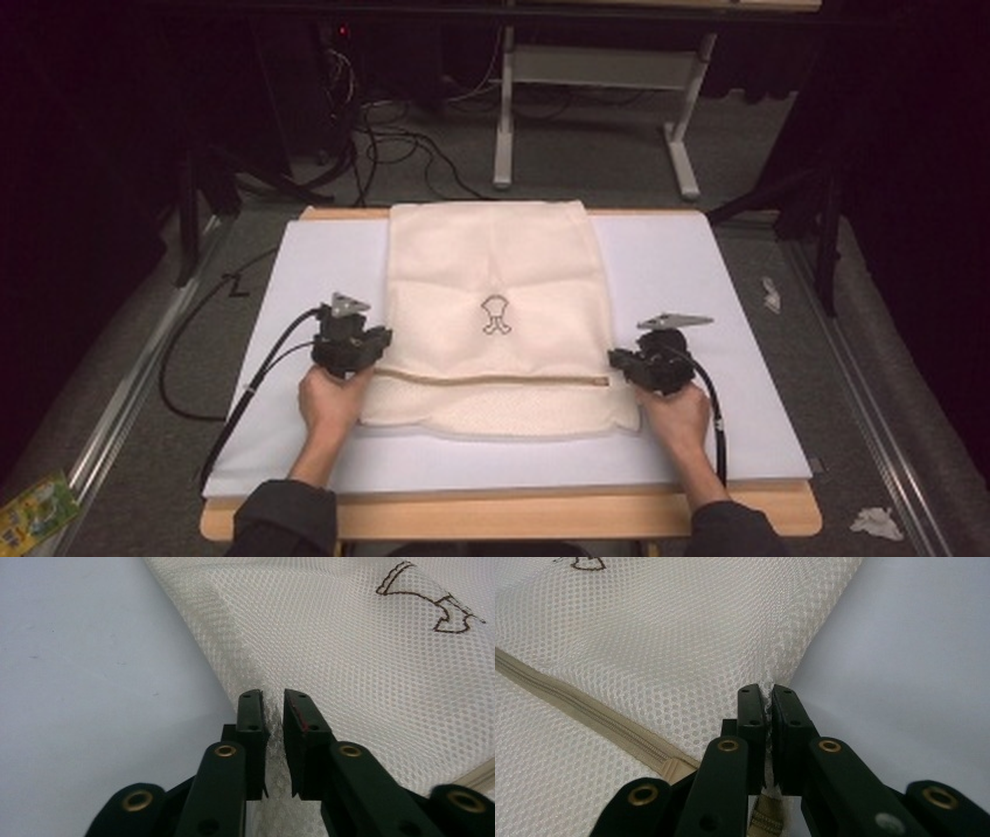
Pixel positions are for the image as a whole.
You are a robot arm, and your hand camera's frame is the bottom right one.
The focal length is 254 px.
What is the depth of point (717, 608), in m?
0.168
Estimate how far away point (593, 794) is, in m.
0.111
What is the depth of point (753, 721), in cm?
8.0
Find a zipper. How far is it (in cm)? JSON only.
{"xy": [583, 712], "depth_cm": 14.2}
